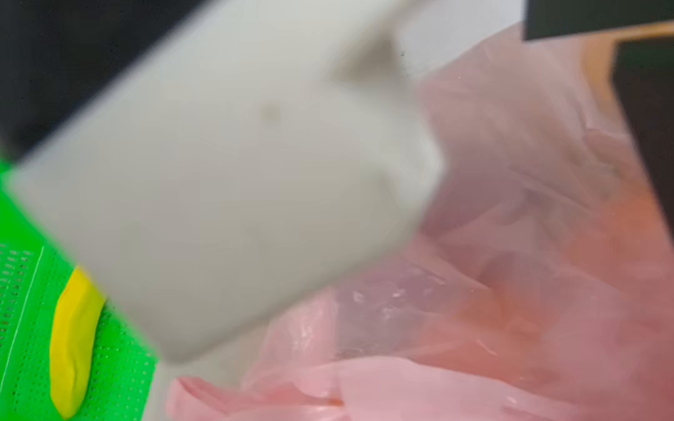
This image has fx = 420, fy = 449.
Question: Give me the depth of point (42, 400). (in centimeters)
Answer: It's roughly 34.4cm from the lens.

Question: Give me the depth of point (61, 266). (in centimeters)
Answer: It's roughly 41.3cm from the lens.

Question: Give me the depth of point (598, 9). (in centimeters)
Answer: It's roughly 7.8cm from the lens.

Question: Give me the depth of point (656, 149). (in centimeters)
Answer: It's roughly 7.1cm from the lens.

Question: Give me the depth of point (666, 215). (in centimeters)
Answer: It's roughly 7.3cm from the lens.

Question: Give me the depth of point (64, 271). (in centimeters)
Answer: It's roughly 40.7cm from the lens.

